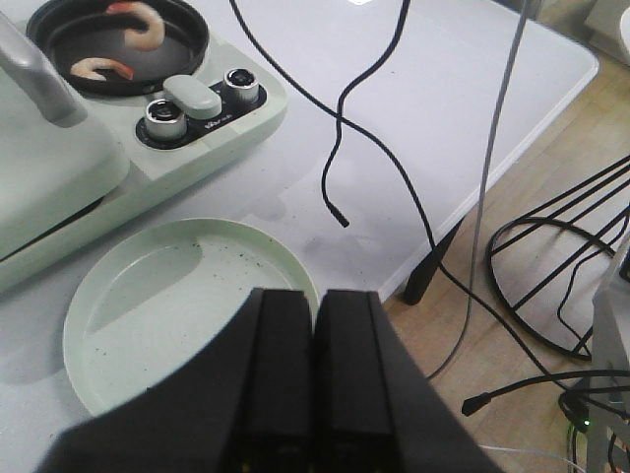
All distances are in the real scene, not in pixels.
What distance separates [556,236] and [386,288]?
1.567 meters

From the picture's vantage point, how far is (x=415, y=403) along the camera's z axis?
0.076 meters

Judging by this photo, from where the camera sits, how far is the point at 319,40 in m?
0.657

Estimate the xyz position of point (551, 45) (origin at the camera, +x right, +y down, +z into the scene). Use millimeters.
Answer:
(360, -260, 748)

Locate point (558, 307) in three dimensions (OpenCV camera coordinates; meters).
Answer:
(0.780, 0.293, 1.573)

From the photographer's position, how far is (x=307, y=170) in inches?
19.94

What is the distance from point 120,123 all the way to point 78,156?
100 mm

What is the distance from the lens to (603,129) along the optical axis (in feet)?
7.234

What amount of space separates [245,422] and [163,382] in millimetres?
14

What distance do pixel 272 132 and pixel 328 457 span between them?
1.424ft

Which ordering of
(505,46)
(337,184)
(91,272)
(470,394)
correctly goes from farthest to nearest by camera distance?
(470,394)
(505,46)
(337,184)
(91,272)

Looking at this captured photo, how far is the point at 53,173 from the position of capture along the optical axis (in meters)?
0.324

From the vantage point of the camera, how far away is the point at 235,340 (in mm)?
88

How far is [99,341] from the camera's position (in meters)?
0.359

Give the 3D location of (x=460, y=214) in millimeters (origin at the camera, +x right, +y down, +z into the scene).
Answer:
(149, -2, 502)

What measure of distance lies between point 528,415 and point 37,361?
1.349m

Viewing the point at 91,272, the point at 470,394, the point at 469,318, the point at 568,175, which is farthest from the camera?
the point at 568,175

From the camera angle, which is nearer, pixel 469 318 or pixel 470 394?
pixel 470 394

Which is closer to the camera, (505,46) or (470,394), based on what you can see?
(505,46)

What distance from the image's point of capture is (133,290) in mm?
388

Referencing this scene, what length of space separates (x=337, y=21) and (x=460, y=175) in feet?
1.018

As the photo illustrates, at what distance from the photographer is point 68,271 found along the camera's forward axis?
0.394 m

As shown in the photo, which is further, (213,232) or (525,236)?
(525,236)
